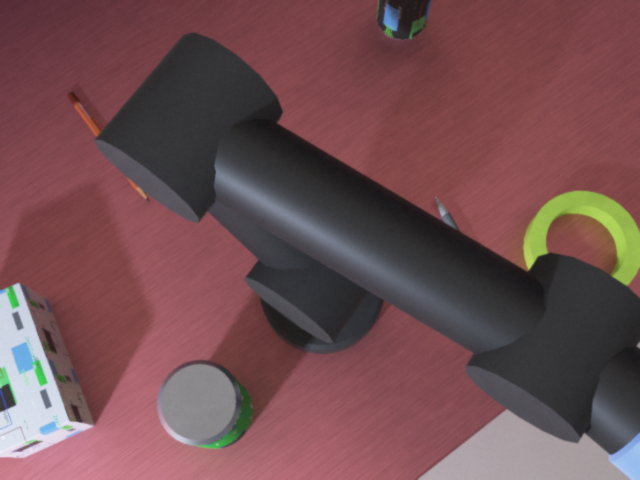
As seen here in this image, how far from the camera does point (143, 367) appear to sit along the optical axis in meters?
0.754

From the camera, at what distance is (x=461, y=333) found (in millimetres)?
534

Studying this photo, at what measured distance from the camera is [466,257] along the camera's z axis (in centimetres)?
52.9

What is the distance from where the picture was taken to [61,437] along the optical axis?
28.33 inches

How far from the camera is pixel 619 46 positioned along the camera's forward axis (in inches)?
33.28

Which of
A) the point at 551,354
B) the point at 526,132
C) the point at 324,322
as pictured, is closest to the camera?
the point at 551,354

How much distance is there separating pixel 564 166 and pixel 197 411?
43.9 cm

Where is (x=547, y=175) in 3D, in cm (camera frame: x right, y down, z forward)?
(22.8, -6.5, 80.6)

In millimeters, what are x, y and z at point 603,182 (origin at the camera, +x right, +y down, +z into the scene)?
(283, -57, 804)

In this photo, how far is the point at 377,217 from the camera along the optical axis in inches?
20.67

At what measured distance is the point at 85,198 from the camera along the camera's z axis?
799 mm

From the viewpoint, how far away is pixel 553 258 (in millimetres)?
549

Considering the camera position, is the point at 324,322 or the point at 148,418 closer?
the point at 324,322

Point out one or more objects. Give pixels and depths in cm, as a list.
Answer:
- can (204,405): 62.5 cm

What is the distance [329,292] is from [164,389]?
15.0 cm

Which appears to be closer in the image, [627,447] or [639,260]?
[627,447]

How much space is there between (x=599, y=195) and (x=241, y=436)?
40.7 centimetres

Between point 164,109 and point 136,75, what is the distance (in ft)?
1.131
